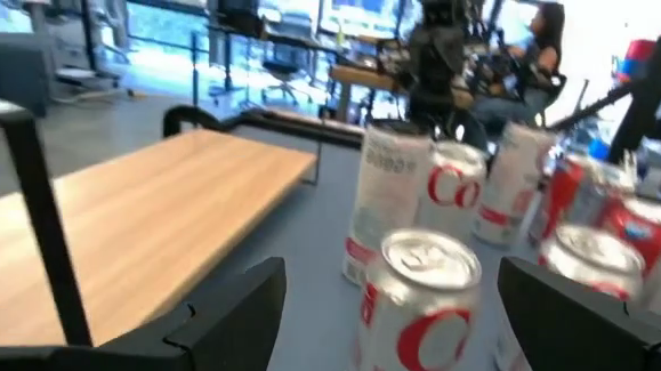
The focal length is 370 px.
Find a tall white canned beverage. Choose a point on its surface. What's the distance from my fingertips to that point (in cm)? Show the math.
Where the fingertips would meet: at (392, 273), depth ≈ 11.0 cm
Tall white canned beverage: at (526, 143), depth ≈ 43.0 cm
Forward = object depth - fingertip depth = 43.0 - 11.0 = 32.0 cm
Right of the fingertips ≈ 18.7 cm
Down from the fingertips ≈ -9.6 cm
Straight-line distance = √(forward² + right² + down²) = √(32.0² + 18.7² + (-9.6)²) = 38.3 cm
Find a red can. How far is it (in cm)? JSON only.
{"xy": [643, 222], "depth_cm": 31.5}
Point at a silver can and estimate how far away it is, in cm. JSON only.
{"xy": [454, 178], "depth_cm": 39.1}
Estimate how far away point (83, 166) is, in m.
2.084
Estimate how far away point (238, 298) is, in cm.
7.7
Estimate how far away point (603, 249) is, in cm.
23.9
